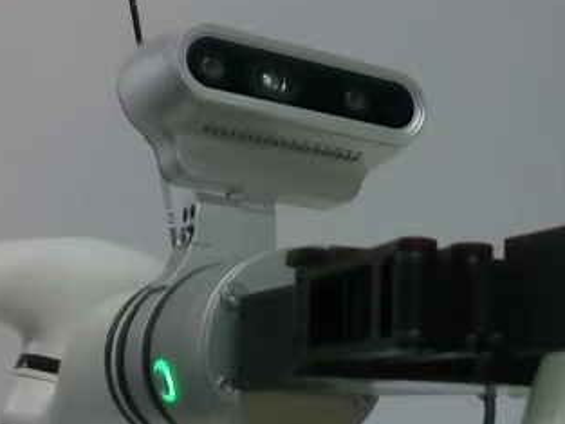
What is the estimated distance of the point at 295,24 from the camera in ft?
2.43

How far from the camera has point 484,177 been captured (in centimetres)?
76.9

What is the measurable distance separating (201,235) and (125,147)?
1.453 feet

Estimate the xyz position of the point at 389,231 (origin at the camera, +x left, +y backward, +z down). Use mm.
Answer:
(-74, -765, 14)

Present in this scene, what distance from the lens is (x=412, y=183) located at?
764mm

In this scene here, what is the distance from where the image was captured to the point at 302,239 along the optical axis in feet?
2.48

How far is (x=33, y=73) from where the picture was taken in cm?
72.2

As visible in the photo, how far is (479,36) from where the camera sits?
75.9 centimetres

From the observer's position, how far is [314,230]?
2.488 ft

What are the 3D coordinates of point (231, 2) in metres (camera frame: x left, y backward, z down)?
(0.032, -0.734, -0.137)

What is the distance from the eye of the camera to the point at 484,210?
30.37 inches

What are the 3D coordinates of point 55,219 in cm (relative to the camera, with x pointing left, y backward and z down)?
(14.6, -73.2, 0.5)

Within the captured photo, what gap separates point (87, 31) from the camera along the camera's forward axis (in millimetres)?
724
